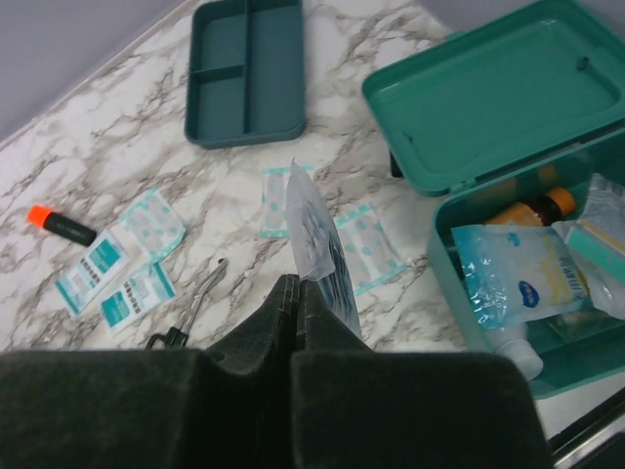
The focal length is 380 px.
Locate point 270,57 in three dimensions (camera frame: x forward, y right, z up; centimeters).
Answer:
(51.4, -6.1, 24.3)

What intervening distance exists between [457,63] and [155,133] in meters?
0.391

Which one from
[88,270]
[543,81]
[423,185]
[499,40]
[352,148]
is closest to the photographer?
[423,185]

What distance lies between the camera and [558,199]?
0.363 meters

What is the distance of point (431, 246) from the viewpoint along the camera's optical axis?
35.4 centimetres

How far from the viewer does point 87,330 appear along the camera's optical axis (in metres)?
0.477

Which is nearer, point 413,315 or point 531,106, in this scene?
point 531,106

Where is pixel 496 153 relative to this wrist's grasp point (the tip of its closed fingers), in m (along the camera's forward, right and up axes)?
(0.170, 0.158, 0.089)

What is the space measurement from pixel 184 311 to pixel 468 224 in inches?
13.12

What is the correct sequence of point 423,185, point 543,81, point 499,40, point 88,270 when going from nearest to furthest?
1. point 423,185
2. point 543,81
3. point 499,40
4. point 88,270

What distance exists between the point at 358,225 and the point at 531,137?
192mm

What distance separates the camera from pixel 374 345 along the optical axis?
0.406 metres

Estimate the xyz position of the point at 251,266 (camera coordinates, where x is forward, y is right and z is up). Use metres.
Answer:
(0.453, -0.076, -0.034)

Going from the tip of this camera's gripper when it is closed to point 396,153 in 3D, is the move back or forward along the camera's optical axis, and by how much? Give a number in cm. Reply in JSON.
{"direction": "forward", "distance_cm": 18.8}

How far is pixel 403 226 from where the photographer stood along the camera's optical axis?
428 millimetres

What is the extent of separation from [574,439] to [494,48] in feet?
1.255

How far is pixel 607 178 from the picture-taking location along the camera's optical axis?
0.382m

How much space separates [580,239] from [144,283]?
1.524 feet

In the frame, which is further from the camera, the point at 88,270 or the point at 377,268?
the point at 88,270

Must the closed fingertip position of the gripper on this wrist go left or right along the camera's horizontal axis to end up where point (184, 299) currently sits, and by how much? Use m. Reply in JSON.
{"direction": "left", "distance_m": 0.153}

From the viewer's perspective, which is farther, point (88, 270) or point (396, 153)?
point (88, 270)

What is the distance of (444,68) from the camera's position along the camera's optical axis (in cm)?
38.6

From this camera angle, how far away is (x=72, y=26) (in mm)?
522

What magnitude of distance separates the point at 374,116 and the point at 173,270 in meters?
0.300

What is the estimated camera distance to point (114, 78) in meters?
0.562

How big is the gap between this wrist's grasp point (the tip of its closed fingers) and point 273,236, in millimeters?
310

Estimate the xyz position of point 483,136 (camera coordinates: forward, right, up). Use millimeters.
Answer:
(341, 151, 90)
